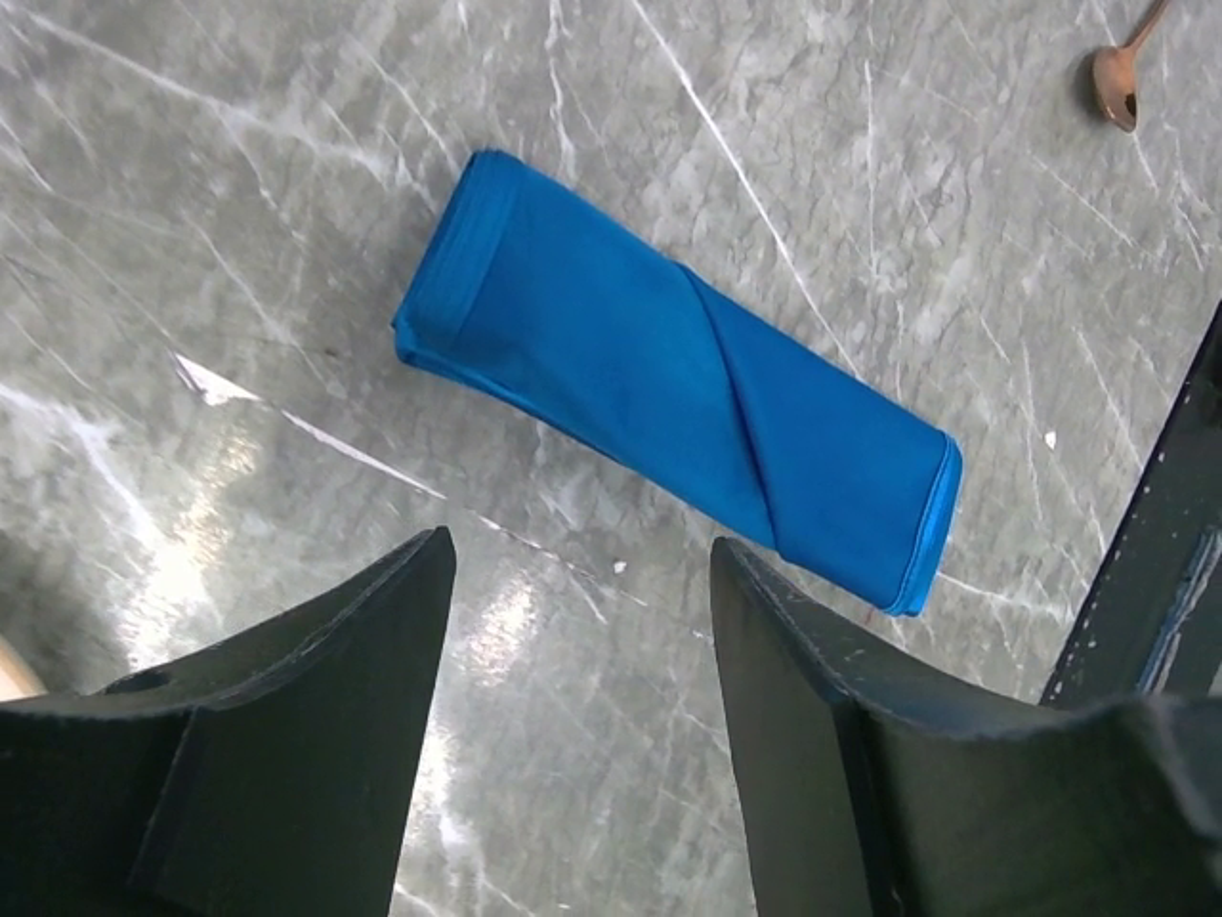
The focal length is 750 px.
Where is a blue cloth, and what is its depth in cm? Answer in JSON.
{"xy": [541, 306], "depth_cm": 25.7}
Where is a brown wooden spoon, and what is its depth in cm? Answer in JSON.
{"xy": [1114, 71], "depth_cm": 36.5}
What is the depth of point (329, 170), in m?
0.255
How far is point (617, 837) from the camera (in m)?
0.314
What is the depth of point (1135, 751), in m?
0.035
